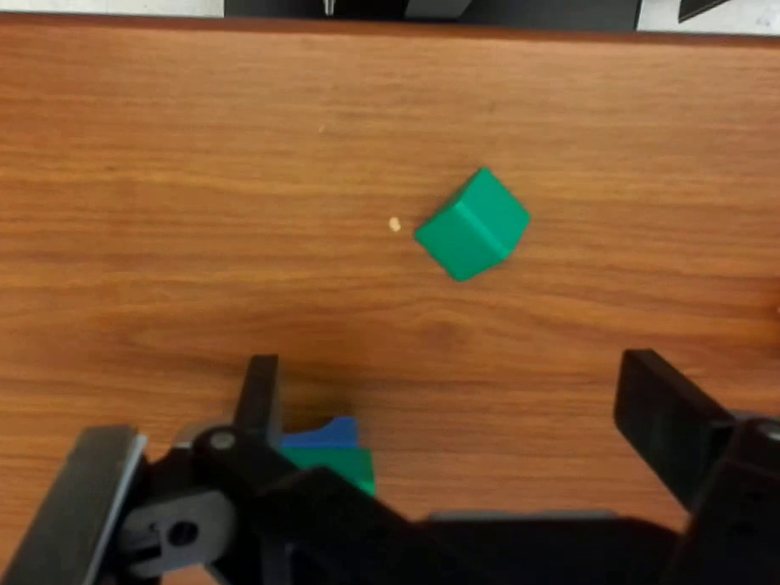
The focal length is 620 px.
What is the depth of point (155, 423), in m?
0.272
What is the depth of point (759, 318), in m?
0.263
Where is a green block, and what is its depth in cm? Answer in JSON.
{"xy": [468, 236], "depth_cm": 23.8}
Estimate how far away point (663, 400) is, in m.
0.139
